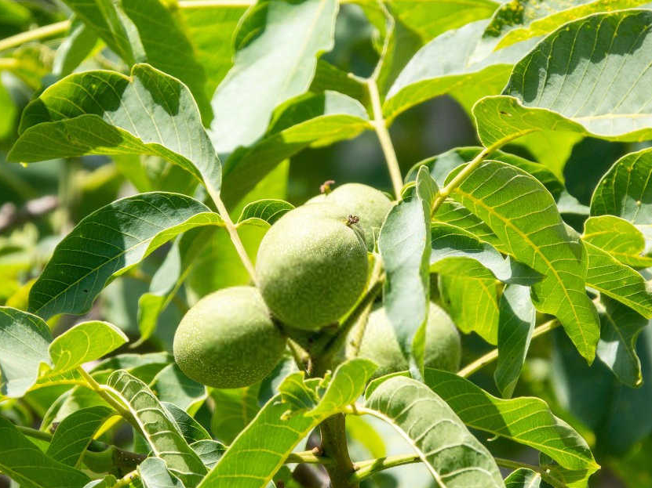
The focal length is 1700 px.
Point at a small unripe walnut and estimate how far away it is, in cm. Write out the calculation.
Location: (311, 269)
Edge pixels: (299, 327), (324, 213)
Apparent size = sqrt((324 - 299)^2 + (327 - 213)^2) = 117 px
Actual size: about 4.2 cm
Depth = focal length * actual size / apparent size = 1700 * 4.2 / 117 = 61.0 cm
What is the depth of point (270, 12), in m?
0.78
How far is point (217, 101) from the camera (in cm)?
75.2
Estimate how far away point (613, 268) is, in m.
0.64
